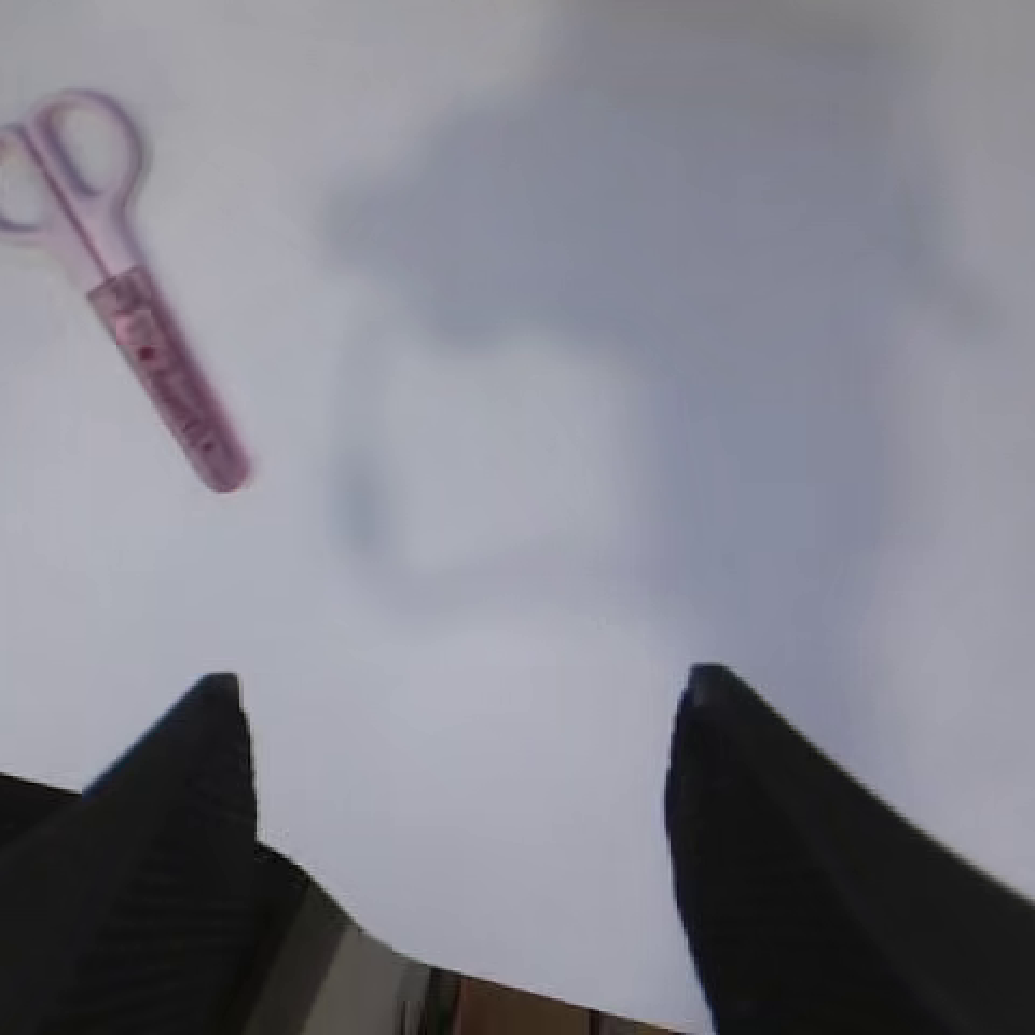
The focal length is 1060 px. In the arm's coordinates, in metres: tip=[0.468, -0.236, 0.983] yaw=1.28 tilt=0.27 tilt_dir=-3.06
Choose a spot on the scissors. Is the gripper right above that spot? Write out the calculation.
Scissors: pixel (80, 227)
Where the gripper would land: (508, 453)
Error right in the picture ≈ -0.125 m
Error up in the picture ≈ 0.064 m
Picture right, in the arm's axes = (cos(yaw), sin(yaw)) = (cos(1.28), sin(1.28)) = (0.287, 0.958)
Picture up, in the arm's axes = (-sin(yaw), cos(yaw)) = (-0.958, 0.287)
Move = error right × picture right + error up × picture up = -0.125 × (0.287, 0.958) + 0.064 × (-0.958, 0.287) = (-0.097, -0.101) m
Target = tip + move = (0.468, -0.236) + (-0.097, -0.101) = (0.371, -0.337) m
Distance to move = √((-0.097)² + (-0.101)²) = 0.140 m
Lined up (within 0.02 m)? 0.140 ≥ 0.02, so no
